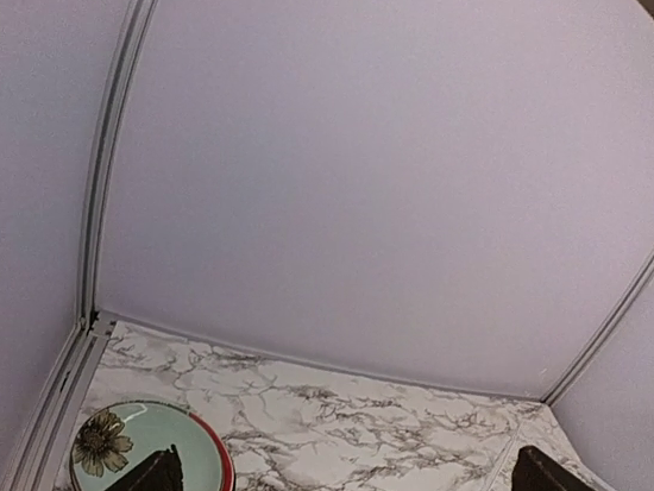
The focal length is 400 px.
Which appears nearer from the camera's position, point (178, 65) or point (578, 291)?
point (178, 65)

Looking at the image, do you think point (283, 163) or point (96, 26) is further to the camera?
point (283, 163)

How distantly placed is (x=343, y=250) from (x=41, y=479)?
0.588m

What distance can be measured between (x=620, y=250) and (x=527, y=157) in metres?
0.394

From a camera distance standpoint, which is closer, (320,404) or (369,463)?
(369,463)

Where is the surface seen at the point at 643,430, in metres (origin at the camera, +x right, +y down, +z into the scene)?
(0.762, 0.436, 0.680)

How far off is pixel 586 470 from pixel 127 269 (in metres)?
1.120

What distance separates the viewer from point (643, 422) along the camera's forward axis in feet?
2.265

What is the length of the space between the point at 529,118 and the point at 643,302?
2.057 ft

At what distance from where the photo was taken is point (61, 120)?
392 mm

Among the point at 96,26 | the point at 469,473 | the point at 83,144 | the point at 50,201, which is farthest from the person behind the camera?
the point at 469,473

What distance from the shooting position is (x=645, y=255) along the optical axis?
2.597ft

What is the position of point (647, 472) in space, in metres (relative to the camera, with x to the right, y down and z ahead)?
(0.752, 0.523, 0.622)

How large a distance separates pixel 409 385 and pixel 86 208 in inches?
28.09

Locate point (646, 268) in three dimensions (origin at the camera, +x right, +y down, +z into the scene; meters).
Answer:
(0.822, 0.046, 0.807)

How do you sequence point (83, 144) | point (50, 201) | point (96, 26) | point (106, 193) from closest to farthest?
point (96, 26)
point (50, 201)
point (83, 144)
point (106, 193)

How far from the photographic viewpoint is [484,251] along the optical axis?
2.388 feet

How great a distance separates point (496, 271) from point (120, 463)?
72.9 cm

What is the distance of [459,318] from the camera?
0.803m

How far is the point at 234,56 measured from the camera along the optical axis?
522 mm

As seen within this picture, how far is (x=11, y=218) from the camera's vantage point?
0.330 m

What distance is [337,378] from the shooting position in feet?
2.452

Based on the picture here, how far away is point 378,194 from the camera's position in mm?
651
